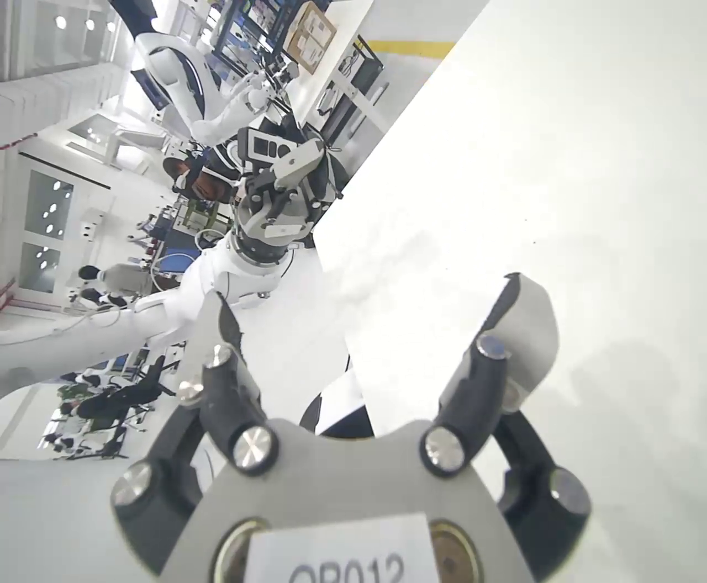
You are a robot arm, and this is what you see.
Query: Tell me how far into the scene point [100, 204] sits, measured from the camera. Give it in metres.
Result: It's about 4.026 metres away.
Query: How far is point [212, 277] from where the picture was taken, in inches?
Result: I'd estimate 13.6 inches.
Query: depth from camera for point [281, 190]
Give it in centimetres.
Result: Roughly 22.9 centimetres from the viewpoint.
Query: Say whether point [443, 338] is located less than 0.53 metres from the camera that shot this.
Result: yep
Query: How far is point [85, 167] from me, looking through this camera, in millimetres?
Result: Somewhere near 3917 millimetres.
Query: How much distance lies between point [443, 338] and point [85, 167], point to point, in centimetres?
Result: Estimated: 605.5 centimetres.
